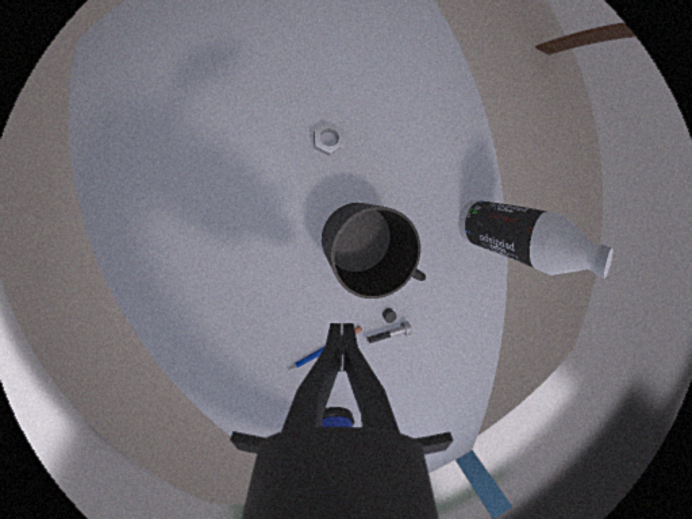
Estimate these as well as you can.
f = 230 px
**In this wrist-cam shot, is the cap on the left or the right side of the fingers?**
right

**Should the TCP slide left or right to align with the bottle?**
right

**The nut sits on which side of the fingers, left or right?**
left

